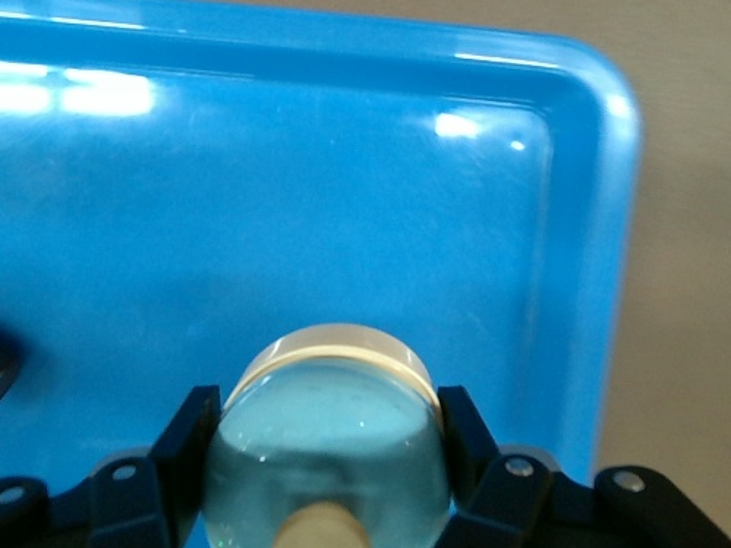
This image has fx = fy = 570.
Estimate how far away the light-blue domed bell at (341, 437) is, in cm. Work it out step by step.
Real size: about 5.2 cm
Edges: (214, 437), (444, 437)
Apparent size = 444 - 214 = 230 px
Distance = focal length * real size / apparent size = 570 * 5.2 / 230 = 12.9 cm
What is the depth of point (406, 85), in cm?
22.8
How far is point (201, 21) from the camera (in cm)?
19.9
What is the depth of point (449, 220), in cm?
24.0
